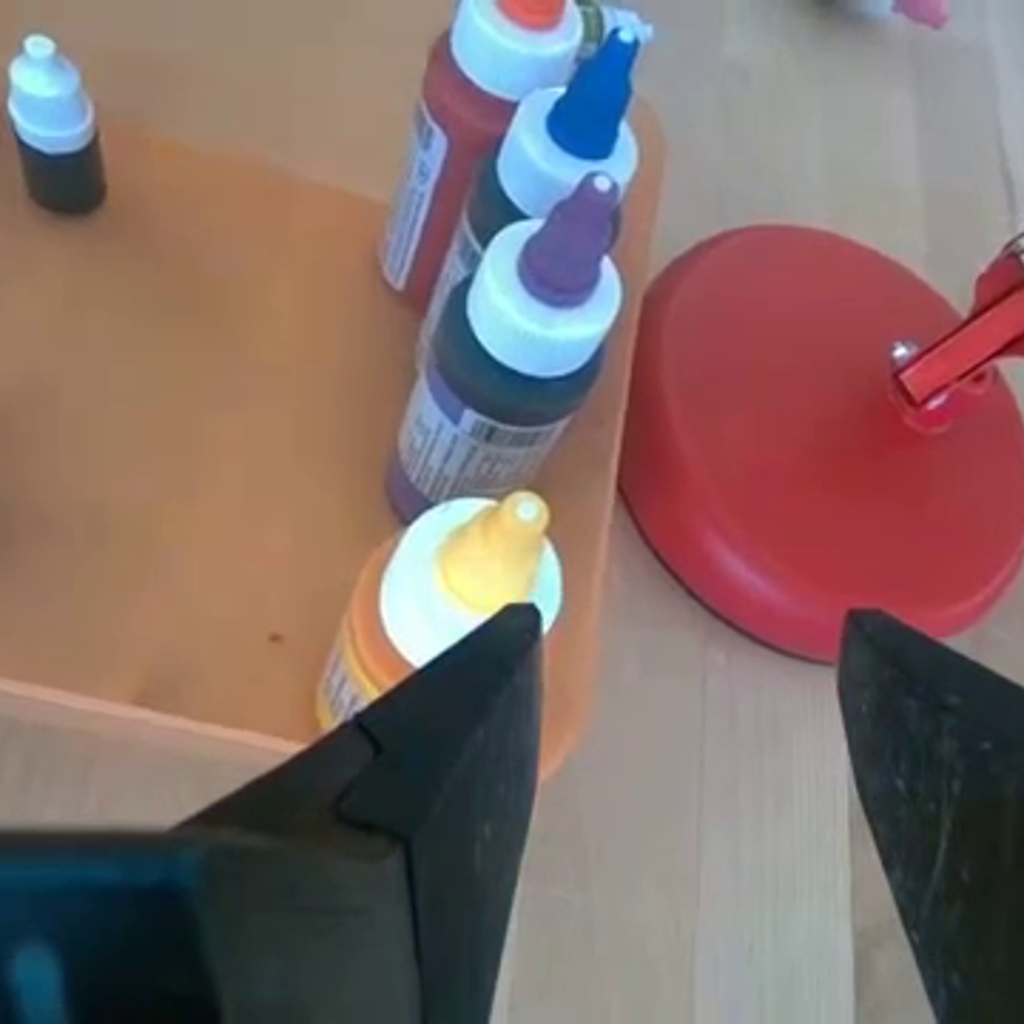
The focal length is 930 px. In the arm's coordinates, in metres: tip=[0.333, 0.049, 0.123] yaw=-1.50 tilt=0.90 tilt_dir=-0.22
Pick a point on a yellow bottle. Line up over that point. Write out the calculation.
Yellow bottle: pixel (445, 604)
Spot straight below the gripper: (459, 835)
Offset right in the image ≈ -0.024 m
Offset up in the image ≈ 0.019 m
Image right, in the arm's axes = (cos(yaw), sin(yaw)) = (cos(-1.50), sin(-1.50)) = (0.071, -0.997)
Image up, in the arm's axes = (-sin(yaw), cos(yaw)) = (0.997, 0.071)
Move = offset right × image right + offset up × image up = -0.024 × (0.071, -0.997) + 0.019 × (0.997, 0.071) = (0.017, 0.025) m
Target = tip + move = (0.333, 0.049) + (0.017, 0.025) = (0.350, 0.074) m
Distance to move = √(0.017² + 0.025²) = 0.030 m
Lined up already (within 0.02 m)? 0.030 ≥ 0.02, so no
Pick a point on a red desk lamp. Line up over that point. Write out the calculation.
Red desk lamp: pixel (837, 470)
Spot straight below the gripper: (459, 835)
Offset right in the image ≈ 0.099 m
Offset up in the image ≈ 0.104 m
Image right, in the arm's axes = (cos(yaw), sin(yaw)) = (cos(-1.50), sin(-1.50)) = (0.071, -0.997)
Image up, in the arm's axes = (-sin(yaw), cos(yaw)) = (0.997, 0.071)
Move = offset right × image right + offset up × image up = 0.099 × (0.071, -0.997) + 0.104 × (0.997, 0.071) = (0.111, -0.091) m
Target = tip + move = (0.333, 0.049) + (0.111, -0.091) = (0.444, -0.042) m
Distance to move = √(0.111² + (-0.091)²) = 0.144 m
Lined up already (within 0.02 m)? 0.144 ≥ 0.02, so no
